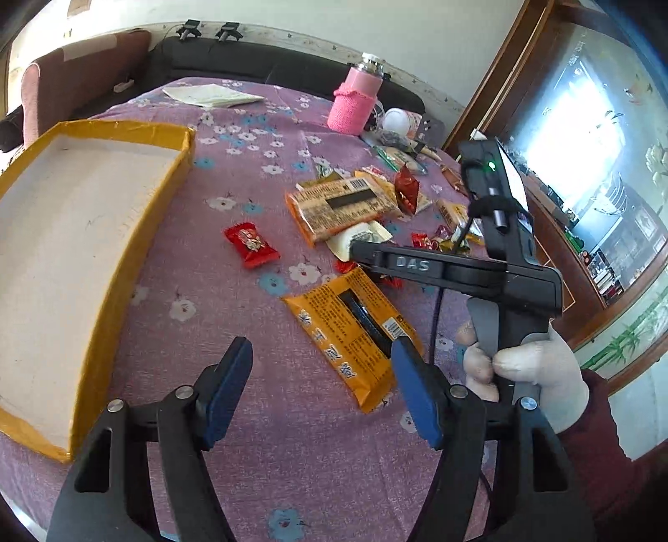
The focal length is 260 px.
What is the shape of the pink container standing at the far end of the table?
Roughly cylindrical
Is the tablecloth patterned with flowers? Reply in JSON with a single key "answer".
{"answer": "yes"}
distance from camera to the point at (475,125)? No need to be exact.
Roughly 128 cm from the viewpoint.
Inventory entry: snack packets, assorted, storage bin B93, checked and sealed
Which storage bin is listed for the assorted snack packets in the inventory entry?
Bin B93
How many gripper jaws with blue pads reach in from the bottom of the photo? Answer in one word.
Two
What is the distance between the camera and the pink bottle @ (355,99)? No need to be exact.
Roughly 41 cm.
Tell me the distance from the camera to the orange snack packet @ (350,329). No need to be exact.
It's about 18 cm away.
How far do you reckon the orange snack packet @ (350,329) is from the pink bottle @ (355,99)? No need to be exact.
They're about 44 cm apart.
